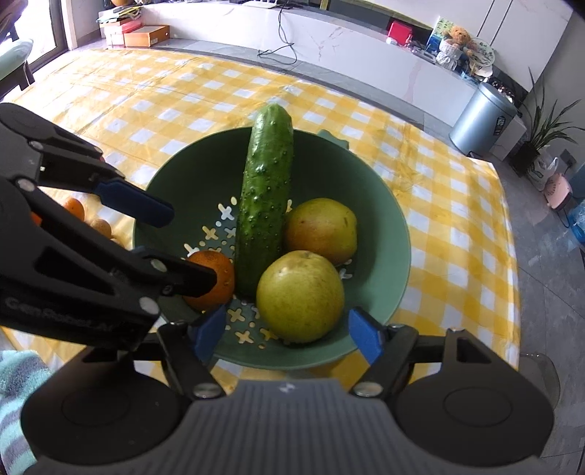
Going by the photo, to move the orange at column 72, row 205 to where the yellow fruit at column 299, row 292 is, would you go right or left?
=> Right
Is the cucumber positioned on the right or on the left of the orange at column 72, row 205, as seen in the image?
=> Right
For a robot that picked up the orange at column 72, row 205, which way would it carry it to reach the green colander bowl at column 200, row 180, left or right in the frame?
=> Right
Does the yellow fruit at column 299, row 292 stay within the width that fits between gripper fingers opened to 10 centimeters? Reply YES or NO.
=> YES
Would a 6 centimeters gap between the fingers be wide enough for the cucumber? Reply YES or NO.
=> YES
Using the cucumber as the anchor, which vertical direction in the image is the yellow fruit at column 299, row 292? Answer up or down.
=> Down
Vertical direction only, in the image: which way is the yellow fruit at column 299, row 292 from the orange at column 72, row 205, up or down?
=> Down
